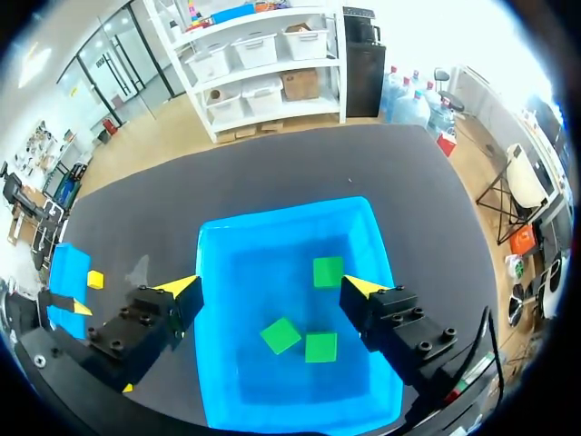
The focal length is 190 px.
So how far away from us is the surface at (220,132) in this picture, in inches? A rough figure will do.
60
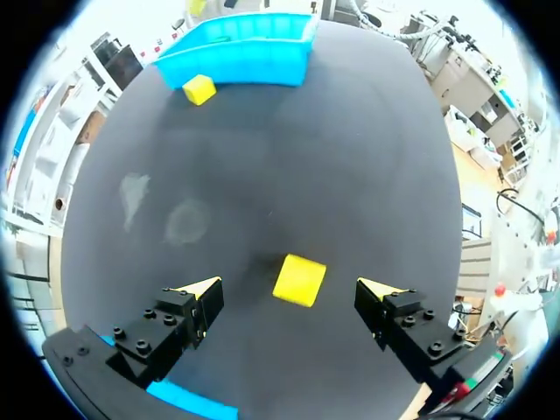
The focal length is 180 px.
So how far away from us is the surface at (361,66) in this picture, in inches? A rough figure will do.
9
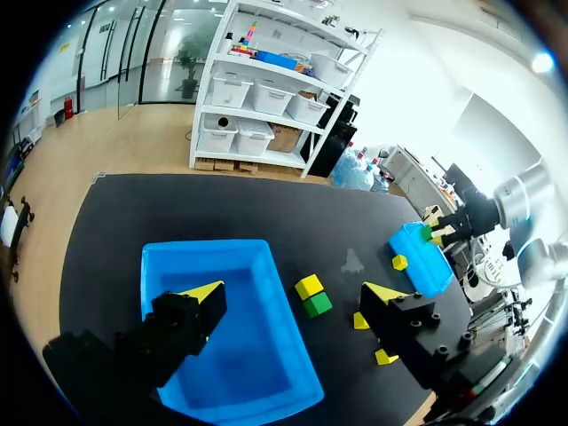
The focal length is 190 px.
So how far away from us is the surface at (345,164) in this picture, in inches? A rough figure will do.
75
